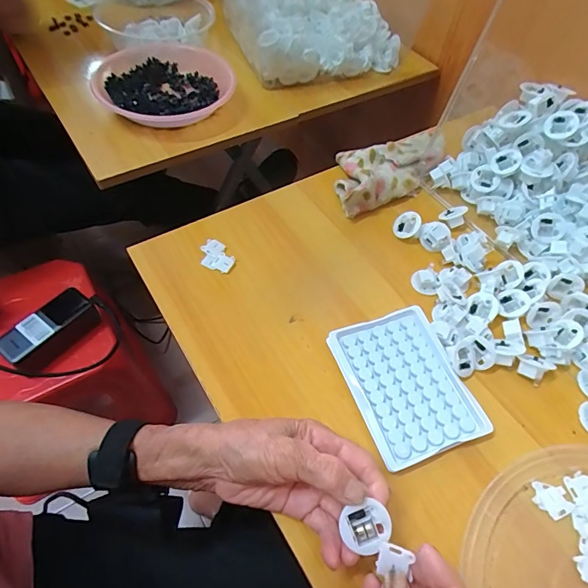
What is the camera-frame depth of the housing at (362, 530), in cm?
26.6
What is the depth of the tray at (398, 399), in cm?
36.5
